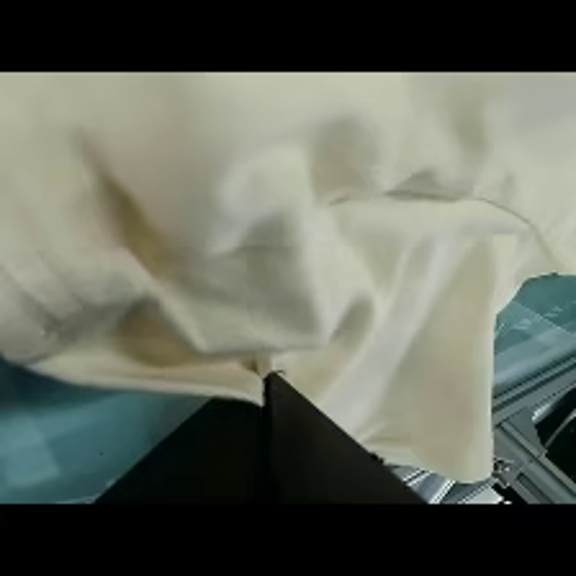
distance from camera to the spot at (518, 430)?
A) 19.7 cm
B) 37.4 cm
B) 37.4 cm
